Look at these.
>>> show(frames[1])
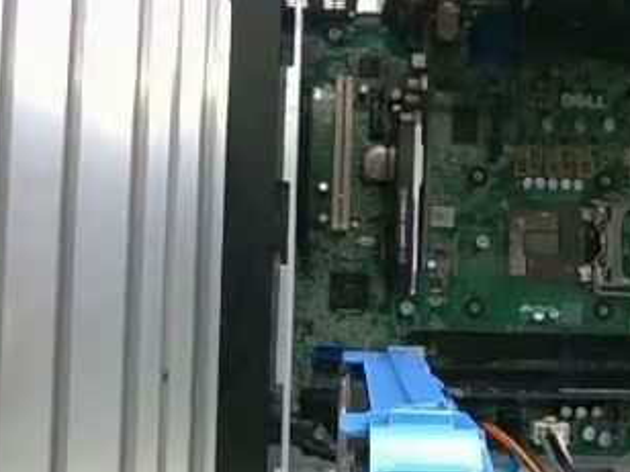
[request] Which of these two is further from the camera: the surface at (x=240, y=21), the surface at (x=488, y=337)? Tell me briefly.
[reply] That's the surface at (x=488, y=337).
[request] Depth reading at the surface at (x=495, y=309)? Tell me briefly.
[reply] Depth: 45.5 centimeters.
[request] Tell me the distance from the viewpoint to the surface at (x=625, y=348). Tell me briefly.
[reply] 44.9 centimeters, roughly.
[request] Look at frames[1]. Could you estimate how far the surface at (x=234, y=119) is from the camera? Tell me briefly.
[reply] That's 30.5 centimeters.
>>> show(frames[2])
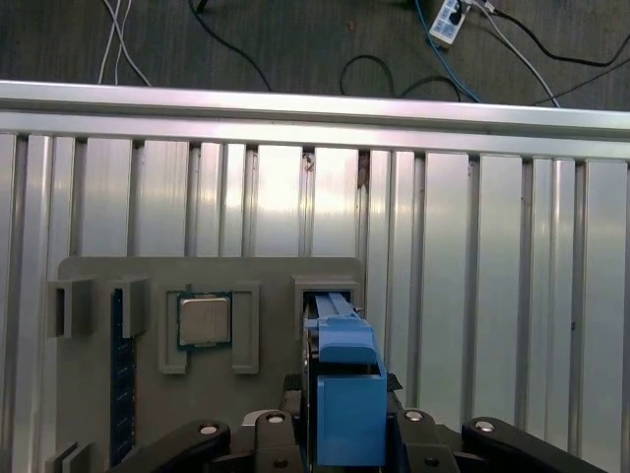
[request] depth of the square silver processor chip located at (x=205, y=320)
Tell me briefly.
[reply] That's 25.3 centimeters.
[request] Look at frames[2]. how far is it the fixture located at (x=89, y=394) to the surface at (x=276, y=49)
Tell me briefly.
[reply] approx 108.2 centimeters
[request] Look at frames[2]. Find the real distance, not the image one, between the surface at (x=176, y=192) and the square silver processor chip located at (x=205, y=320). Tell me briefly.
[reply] Roughly 9.2 centimeters.
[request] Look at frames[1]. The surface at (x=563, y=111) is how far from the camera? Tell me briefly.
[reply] Depth: 46.3 centimeters.
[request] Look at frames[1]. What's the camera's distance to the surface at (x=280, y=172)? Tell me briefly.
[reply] 30.8 centimeters or so.
